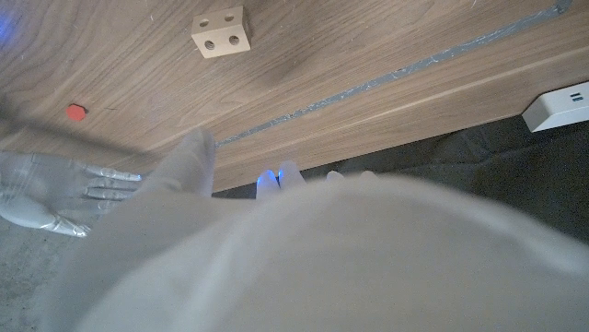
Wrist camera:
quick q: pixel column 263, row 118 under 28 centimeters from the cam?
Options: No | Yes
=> No
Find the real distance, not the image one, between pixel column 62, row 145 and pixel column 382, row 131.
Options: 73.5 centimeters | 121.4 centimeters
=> 73.5 centimeters
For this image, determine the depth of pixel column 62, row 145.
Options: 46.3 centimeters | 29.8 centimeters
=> 46.3 centimeters
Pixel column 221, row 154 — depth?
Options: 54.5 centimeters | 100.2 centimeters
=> 54.5 centimeters
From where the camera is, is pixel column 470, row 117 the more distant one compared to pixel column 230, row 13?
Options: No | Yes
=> Yes
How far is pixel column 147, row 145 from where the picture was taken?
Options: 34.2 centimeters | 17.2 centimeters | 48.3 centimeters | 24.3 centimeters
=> 48.3 centimeters
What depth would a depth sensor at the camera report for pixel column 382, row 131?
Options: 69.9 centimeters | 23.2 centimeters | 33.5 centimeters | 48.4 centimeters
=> 48.4 centimeters
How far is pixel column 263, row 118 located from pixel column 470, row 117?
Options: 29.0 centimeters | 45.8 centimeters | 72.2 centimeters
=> 45.8 centimeters
